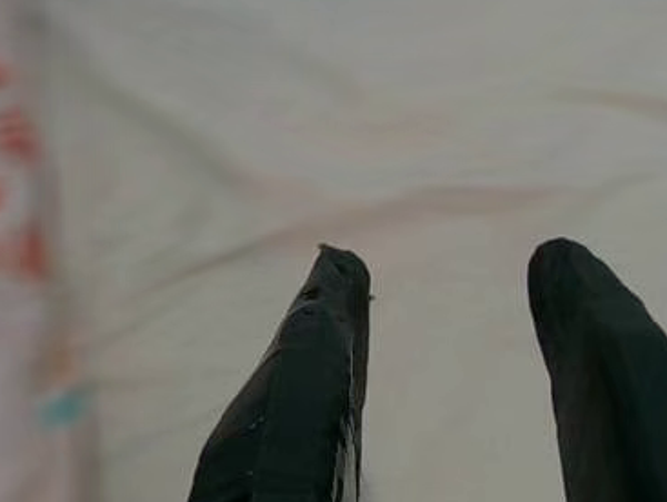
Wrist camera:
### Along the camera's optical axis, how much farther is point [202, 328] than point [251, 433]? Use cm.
35.7

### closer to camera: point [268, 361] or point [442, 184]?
point [268, 361]

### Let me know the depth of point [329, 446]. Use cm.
6.7

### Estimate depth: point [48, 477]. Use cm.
31.3

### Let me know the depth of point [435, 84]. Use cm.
49.9

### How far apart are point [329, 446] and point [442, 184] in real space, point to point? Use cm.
39.1

